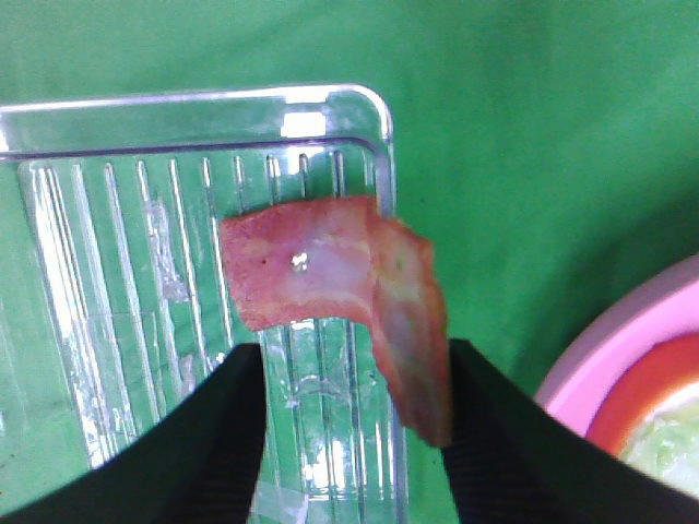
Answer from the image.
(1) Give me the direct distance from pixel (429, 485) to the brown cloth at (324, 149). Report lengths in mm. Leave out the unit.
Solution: not in view
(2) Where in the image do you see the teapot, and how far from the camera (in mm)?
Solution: not in this picture
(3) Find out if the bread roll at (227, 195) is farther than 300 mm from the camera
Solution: not in the image
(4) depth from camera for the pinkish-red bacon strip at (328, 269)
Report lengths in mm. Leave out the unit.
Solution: 184
